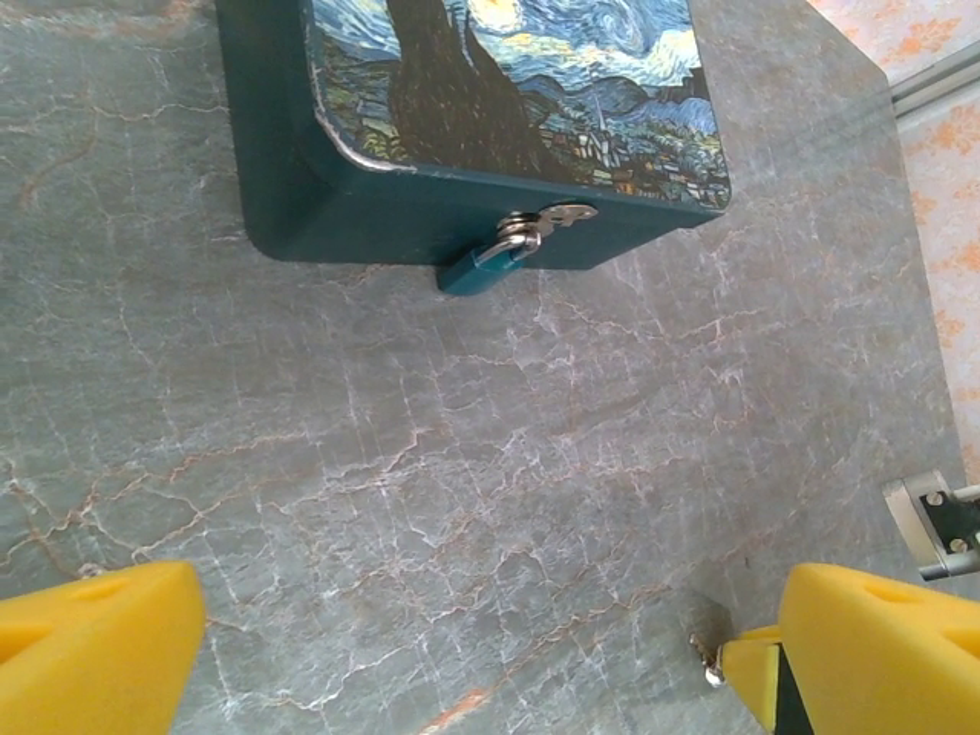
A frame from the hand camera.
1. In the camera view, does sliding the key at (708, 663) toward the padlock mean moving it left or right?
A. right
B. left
B.
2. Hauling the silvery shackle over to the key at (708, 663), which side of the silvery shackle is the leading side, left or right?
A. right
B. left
A.
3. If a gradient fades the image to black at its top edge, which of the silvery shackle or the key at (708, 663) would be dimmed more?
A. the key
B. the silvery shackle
B.
